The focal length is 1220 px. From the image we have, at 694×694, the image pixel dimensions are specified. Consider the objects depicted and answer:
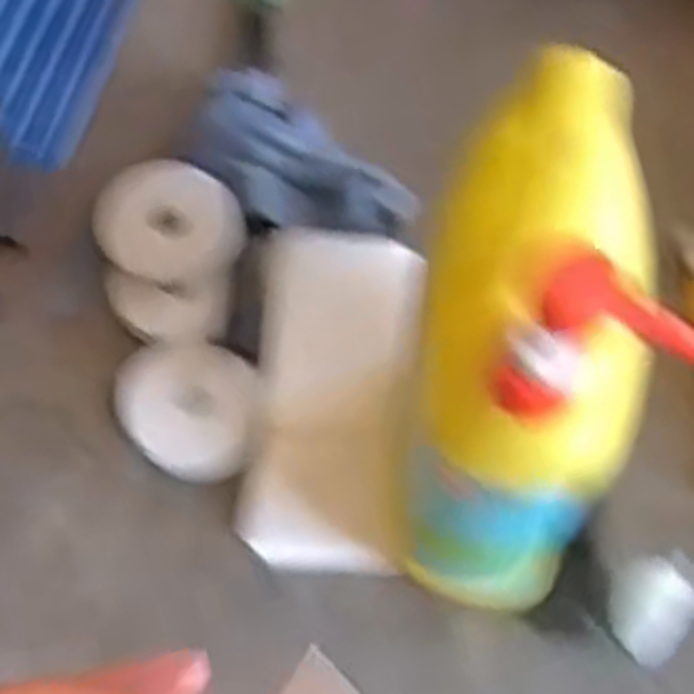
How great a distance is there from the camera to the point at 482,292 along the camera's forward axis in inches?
16.41

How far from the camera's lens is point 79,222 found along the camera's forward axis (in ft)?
2.094

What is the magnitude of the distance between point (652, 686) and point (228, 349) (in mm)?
247

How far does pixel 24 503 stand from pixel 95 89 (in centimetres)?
25.7

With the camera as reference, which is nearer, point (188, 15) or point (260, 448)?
point (260, 448)

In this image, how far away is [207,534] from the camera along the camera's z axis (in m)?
0.562

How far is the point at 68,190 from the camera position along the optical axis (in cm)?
64.4

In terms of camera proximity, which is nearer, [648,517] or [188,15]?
[648,517]

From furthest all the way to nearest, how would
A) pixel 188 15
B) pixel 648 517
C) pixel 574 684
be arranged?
pixel 188 15, pixel 648 517, pixel 574 684

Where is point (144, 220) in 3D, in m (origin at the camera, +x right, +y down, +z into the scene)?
(-0.103, -0.064, 0.617)

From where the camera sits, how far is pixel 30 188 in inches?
25.31

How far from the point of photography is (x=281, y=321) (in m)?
0.603

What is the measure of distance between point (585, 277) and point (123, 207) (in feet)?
1.071

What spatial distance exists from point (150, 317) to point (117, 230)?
49 millimetres

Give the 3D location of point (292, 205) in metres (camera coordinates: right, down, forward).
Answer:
(-0.029, -0.074, 0.639)

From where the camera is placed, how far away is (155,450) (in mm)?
577

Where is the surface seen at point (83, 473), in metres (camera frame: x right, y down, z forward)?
(-0.124, 0.059, 0.575)

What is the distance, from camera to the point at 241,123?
0.637m

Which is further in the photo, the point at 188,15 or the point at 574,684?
the point at 188,15

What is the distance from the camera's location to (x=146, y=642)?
549 millimetres

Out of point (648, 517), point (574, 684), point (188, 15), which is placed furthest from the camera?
point (188, 15)

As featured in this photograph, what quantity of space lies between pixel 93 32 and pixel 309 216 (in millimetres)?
183

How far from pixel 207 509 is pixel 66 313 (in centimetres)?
13.0
